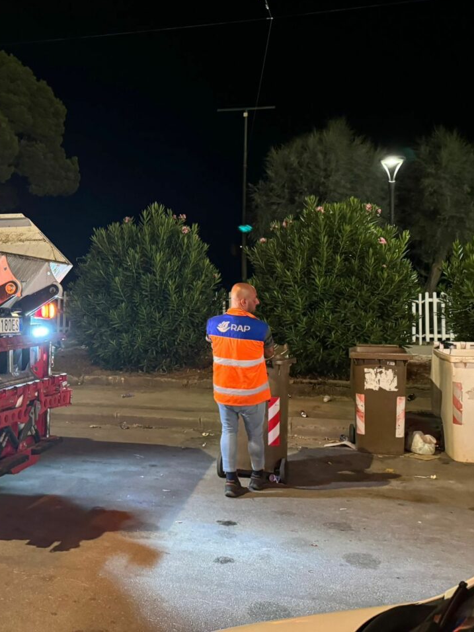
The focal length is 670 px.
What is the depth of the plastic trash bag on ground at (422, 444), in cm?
732.0
